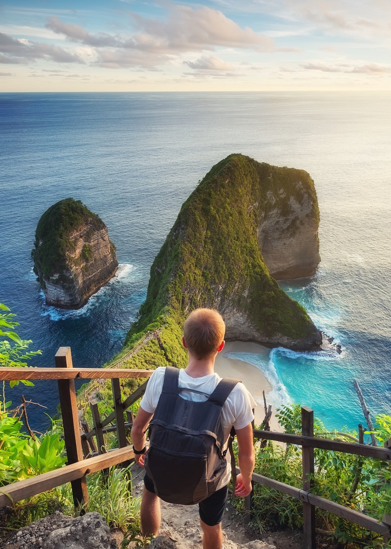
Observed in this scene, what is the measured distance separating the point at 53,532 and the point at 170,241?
34.6 meters

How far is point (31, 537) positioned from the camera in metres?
2.71

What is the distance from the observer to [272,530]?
4668 millimetres

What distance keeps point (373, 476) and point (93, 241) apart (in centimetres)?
4483

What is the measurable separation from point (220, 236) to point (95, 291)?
1785cm

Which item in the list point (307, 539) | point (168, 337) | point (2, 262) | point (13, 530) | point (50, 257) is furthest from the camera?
point (2, 262)

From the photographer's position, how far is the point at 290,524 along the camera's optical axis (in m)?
4.50

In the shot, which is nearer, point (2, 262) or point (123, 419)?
point (123, 419)

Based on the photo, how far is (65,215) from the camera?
43.5 meters

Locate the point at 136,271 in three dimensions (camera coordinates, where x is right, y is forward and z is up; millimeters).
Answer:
(-7437, 51109, 351)

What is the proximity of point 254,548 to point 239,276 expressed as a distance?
33.6 meters

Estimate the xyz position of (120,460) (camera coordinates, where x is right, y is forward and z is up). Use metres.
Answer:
(-0.69, 3.70, -1.71)

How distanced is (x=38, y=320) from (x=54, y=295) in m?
3.56

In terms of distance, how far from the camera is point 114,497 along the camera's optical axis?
3.31 m

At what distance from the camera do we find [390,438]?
10.3ft

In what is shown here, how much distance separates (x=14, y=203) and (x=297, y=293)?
54.6m

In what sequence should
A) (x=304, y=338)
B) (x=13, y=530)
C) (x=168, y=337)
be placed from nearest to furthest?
1. (x=13, y=530)
2. (x=168, y=337)
3. (x=304, y=338)

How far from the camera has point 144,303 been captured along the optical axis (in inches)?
1431

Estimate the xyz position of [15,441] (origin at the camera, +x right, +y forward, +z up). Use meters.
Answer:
(-1.36, 3.04, -1.26)

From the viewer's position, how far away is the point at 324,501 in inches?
149

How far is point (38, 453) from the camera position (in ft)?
10.3

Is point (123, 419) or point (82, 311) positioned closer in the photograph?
point (123, 419)
